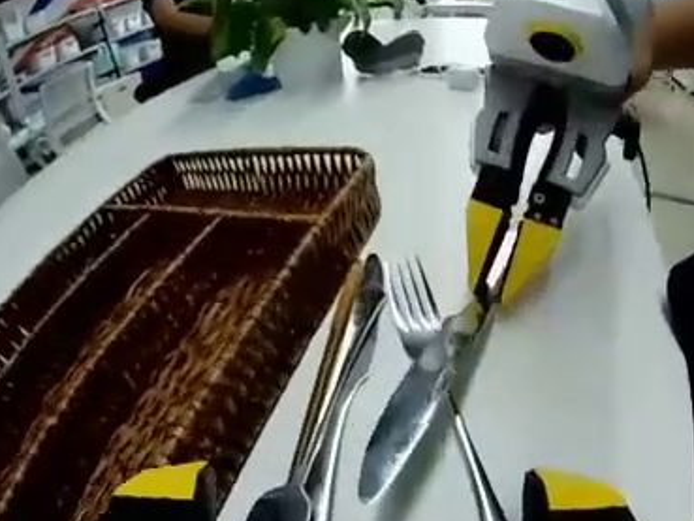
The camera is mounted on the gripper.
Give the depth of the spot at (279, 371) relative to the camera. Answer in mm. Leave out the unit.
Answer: 200
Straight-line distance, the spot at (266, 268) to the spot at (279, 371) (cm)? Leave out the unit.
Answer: 9.3
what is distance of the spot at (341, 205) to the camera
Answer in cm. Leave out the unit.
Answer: 25.0
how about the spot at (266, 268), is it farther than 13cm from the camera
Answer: Yes
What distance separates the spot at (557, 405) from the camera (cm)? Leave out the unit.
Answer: 17.0
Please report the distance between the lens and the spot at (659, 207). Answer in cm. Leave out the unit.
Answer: 134.2
